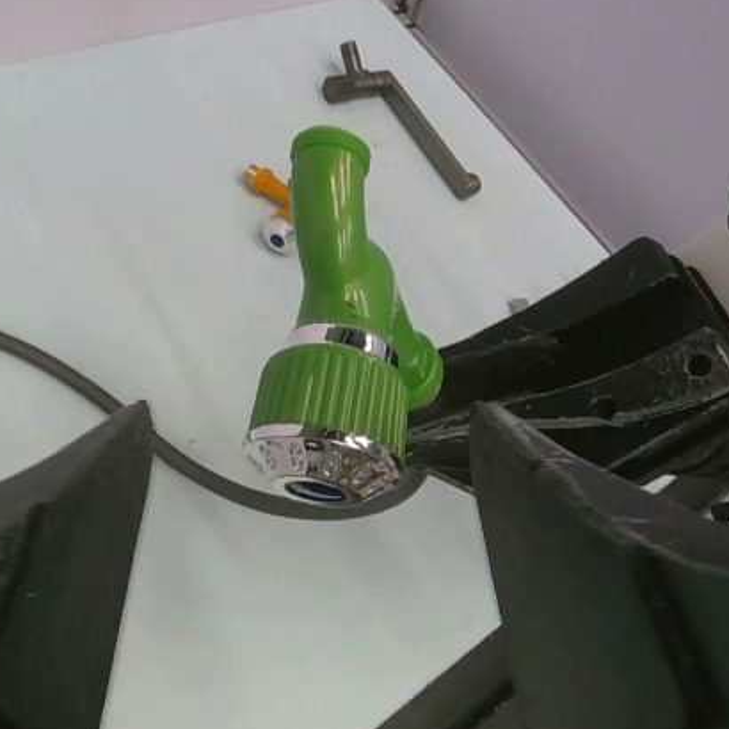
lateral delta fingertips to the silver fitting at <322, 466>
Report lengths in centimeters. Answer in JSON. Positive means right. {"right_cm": 0.3}
